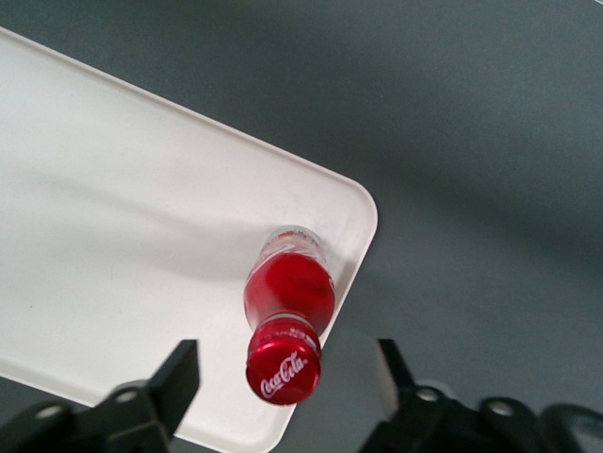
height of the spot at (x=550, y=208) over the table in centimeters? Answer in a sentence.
Its height is 0.0 centimeters.
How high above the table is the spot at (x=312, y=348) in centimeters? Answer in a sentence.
Its height is 18.2 centimeters.
